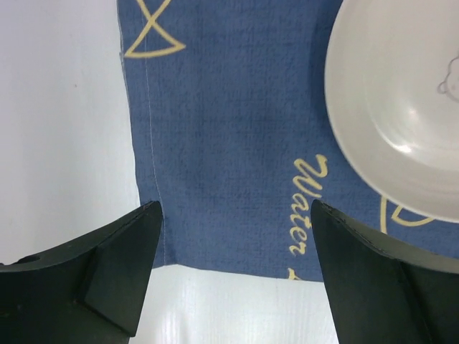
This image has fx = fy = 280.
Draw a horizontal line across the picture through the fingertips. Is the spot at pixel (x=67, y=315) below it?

Yes.

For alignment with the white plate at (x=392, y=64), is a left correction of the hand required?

no

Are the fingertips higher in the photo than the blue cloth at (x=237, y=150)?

No.

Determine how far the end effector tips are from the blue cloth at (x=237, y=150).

That's about 8.4 cm.

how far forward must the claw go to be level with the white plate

9.5 cm.

